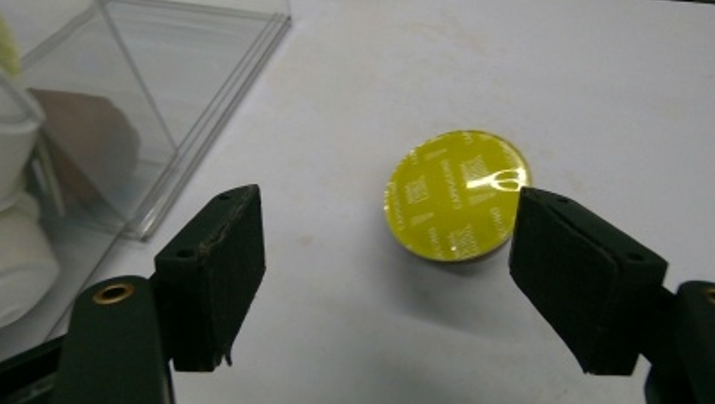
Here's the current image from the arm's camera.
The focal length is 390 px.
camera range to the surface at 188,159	19.0cm
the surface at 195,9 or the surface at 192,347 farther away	the surface at 195,9
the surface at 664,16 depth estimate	28.4cm
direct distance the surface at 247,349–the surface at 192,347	7.7cm
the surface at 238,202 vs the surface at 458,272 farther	the surface at 458,272
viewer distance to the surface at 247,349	14.3cm
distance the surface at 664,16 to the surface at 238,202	34.8cm
